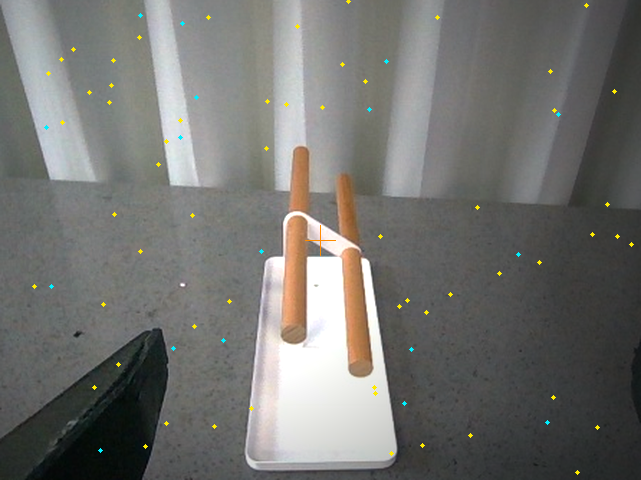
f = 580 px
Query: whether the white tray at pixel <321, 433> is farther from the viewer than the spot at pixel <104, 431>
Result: Yep.
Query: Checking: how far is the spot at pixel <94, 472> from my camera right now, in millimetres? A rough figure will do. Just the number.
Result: 78
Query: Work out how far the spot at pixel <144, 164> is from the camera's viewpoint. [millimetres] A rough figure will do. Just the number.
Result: 792
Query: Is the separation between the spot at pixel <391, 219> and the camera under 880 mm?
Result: Yep.
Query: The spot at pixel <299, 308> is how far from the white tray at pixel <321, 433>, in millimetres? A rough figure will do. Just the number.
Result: 129
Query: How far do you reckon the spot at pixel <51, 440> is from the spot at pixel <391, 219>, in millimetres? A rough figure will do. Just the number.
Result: 638
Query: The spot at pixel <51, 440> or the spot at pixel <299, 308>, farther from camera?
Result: spot at pixel <299, 308>
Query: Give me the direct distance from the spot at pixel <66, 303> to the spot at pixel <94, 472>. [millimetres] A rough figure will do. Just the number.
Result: 509
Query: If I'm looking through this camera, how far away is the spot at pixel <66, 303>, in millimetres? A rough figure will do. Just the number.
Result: 542
